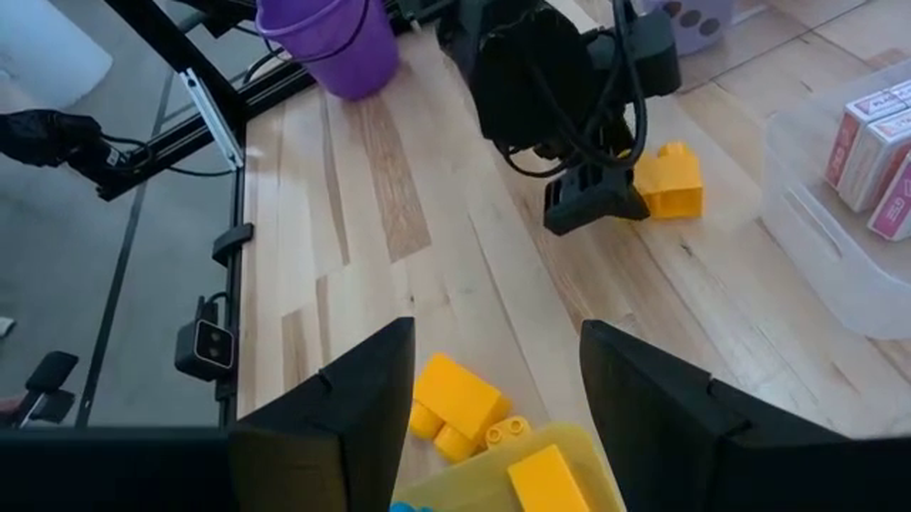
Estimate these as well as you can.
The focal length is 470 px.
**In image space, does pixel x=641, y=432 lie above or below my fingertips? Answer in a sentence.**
Pixel x=641, y=432 appears below the fingertips in the image.

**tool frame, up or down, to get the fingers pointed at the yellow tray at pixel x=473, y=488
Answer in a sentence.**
To aim directly at the yellow tray at pixel x=473, y=488, the end effector must shift, in its own frame, down.

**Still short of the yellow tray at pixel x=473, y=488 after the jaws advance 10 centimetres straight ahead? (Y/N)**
Y

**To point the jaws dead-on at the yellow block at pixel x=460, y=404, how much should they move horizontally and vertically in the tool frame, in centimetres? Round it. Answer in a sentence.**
To center the yellow block at pixel x=460, y=404 on the tool axis, the gripper moves 1 centimetre left and 15 centimetres down.

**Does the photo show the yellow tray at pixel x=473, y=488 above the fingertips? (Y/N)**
N.

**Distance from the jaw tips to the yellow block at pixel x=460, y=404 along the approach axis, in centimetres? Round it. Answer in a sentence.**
The approach-axis offset between the TCP and the yellow block at pixel x=460, y=404 is 17 centimetres.

